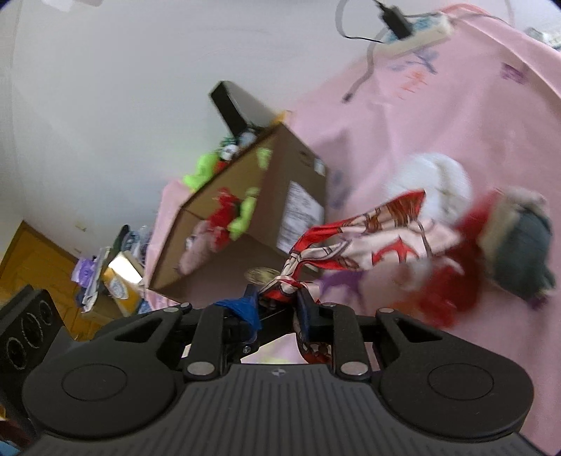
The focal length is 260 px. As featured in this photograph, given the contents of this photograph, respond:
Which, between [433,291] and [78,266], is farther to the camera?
[78,266]

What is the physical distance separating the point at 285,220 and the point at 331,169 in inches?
6.16

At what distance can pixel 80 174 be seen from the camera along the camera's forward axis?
101.2cm

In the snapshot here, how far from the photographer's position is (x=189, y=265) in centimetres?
36.5

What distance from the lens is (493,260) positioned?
128mm

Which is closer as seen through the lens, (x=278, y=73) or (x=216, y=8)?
(x=216, y=8)

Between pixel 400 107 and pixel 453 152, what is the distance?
0.475 ft

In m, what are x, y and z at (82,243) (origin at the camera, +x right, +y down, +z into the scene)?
(-1.578, 0.125, 1.658)

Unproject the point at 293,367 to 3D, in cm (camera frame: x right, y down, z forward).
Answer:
(0.3, 3.4, 5.7)

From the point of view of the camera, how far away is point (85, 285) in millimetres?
1054

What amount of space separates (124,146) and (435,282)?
105.7 centimetres

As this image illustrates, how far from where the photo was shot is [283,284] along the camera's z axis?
13.1cm

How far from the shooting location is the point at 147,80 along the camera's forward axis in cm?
63.0

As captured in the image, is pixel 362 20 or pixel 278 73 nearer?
pixel 362 20

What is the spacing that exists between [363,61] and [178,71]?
1.639 ft

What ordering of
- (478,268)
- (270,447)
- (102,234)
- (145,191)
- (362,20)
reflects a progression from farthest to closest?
(102,234) > (145,191) > (362,20) > (478,268) > (270,447)

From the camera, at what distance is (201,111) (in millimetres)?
715

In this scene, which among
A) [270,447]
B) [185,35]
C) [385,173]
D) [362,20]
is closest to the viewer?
[270,447]

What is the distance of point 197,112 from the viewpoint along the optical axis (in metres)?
0.718

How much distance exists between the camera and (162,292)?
38.8cm

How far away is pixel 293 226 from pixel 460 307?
7.47 inches

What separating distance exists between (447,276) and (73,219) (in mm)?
1969

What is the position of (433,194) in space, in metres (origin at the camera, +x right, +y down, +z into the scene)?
(0.119, -0.026, 0.176)
